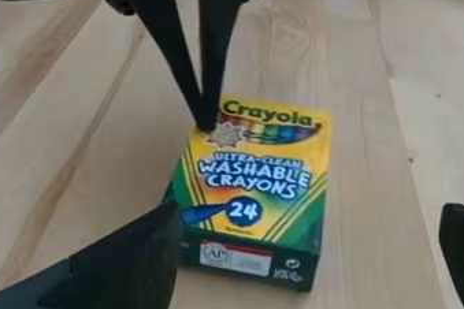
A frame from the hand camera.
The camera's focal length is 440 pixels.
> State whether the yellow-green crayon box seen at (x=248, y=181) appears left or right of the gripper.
Left.
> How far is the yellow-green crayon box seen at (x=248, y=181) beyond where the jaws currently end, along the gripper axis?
85 millimeters.
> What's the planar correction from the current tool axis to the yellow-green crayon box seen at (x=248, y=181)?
Left 19 millimeters, down 30 millimeters.
